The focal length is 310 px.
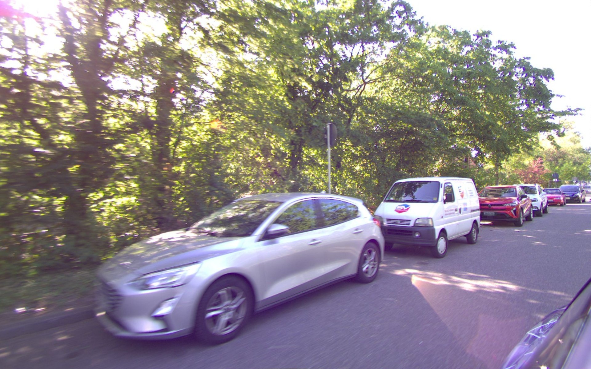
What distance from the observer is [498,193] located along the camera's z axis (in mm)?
12612

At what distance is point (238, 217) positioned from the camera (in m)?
3.89

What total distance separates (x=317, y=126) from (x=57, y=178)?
6004mm

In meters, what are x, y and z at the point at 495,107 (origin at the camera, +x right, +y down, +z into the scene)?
(12.70, -4.39, 19.04)

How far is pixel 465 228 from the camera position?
7601mm

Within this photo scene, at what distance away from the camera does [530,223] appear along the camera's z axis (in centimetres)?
1198

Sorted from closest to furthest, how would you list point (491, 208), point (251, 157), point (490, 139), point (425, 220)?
1. point (425, 220)
2. point (251, 157)
3. point (491, 208)
4. point (490, 139)

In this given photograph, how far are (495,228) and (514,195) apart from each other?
7.81ft

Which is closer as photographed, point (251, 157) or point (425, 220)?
point (425, 220)

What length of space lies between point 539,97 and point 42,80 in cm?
2102

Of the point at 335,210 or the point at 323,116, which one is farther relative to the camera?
the point at 323,116

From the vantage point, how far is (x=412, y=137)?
38.2 feet

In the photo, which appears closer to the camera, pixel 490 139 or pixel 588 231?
pixel 588 231

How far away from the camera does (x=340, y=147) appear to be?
1434cm

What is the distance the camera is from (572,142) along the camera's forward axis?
1803 inches

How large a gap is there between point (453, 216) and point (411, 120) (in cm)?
424

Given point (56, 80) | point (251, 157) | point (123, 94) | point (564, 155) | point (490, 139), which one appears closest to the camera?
point (56, 80)

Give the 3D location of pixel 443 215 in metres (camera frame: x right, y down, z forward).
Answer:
(3.27, 0.71, 6.59)

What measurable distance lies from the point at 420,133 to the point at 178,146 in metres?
8.77

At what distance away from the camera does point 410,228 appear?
6.51 m

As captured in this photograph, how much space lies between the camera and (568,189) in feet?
89.9

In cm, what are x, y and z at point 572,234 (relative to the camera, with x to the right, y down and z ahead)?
(846, 155, 918)

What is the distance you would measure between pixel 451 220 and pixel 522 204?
22.8 ft
